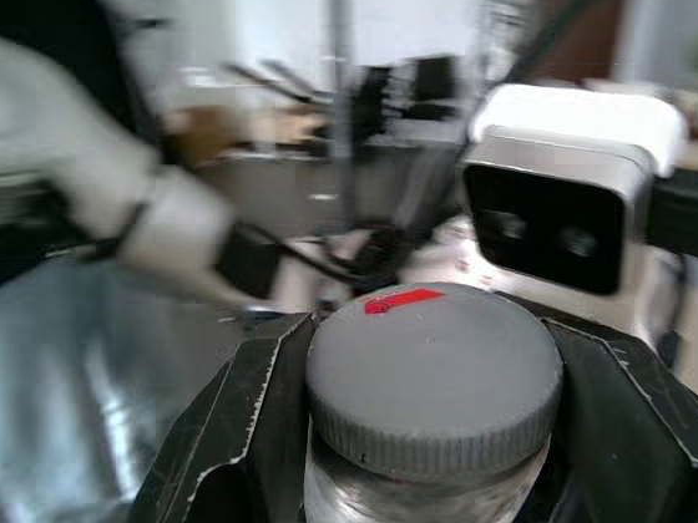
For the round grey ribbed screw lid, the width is four centimetres.
